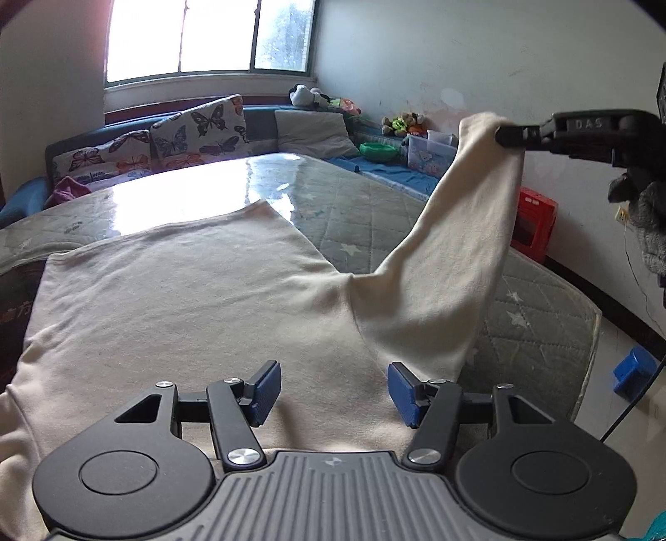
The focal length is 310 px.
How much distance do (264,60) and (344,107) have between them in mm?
1017

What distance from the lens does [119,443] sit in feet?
0.177

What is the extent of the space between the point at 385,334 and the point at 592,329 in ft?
0.818

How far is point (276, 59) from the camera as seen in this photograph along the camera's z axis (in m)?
2.386

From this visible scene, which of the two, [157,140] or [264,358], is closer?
[264,358]

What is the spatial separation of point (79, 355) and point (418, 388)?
0.698 ft

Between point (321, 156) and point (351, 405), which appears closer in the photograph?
point (351, 405)

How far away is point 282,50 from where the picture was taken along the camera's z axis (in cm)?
235.8

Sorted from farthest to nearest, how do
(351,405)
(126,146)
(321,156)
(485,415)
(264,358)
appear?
(321,156)
(126,146)
(264,358)
(351,405)
(485,415)

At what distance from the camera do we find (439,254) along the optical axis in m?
0.220

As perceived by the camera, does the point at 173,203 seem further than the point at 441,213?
Yes

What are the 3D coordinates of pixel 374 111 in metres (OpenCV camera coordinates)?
(0.332, -1.592, 2.362)

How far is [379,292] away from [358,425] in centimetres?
10.3

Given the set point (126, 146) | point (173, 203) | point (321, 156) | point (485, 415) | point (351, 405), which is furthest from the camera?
point (321, 156)

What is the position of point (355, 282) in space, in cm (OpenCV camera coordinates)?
(1.4, -0.9, 22.7)

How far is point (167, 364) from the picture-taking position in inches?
6.66

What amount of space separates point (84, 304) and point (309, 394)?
203 mm

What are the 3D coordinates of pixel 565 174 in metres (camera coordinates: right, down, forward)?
(1.438, -0.752, 1.444)

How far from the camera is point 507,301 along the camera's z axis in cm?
27.4

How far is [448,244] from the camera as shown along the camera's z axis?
217mm

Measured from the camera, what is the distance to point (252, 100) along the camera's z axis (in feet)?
7.207

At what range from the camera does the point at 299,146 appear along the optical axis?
2016 millimetres

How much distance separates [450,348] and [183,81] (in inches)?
110.29
